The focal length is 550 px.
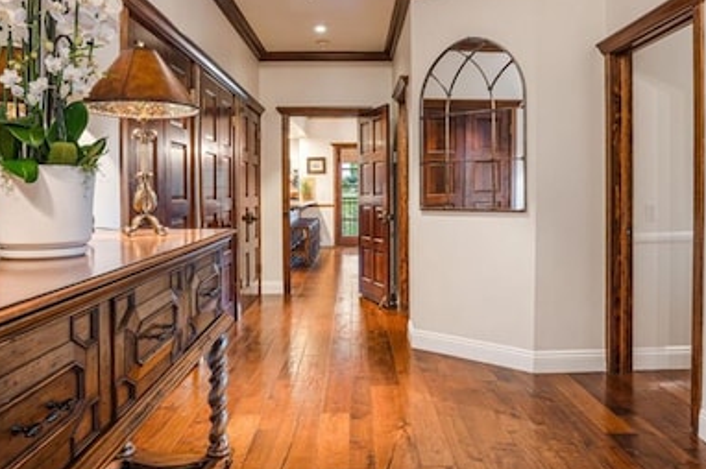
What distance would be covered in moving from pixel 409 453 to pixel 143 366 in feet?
5.02

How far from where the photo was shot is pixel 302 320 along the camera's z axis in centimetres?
503

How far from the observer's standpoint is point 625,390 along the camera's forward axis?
10.7ft

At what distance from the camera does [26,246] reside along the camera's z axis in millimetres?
1309

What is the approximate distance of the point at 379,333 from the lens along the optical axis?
14.9 ft

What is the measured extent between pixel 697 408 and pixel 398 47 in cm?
372

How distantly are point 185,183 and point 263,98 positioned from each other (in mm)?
2936

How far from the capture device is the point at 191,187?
350 cm

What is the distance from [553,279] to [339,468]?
1868 millimetres

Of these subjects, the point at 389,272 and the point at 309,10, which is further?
the point at 389,272

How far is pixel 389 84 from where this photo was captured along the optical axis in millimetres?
5978

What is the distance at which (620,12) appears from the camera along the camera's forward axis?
3182mm

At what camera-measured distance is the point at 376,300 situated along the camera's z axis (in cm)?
572

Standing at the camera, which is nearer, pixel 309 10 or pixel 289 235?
pixel 309 10

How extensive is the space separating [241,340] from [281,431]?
5.50 ft

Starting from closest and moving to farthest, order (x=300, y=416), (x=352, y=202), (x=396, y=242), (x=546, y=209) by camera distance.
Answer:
(x=300, y=416) → (x=546, y=209) → (x=396, y=242) → (x=352, y=202)

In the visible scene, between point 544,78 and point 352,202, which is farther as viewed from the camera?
point 352,202

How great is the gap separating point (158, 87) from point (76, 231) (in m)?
0.66

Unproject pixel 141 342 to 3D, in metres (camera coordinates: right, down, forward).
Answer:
(-0.50, 0.25, 1.35)

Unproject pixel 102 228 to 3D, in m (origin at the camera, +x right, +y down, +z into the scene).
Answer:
(-1.03, -0.04, 2.32)

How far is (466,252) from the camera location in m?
3.86

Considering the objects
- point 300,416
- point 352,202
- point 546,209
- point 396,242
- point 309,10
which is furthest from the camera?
point 352,202

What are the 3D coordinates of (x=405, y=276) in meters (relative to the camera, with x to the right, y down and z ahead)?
(0.48, 0.36, 5.06)
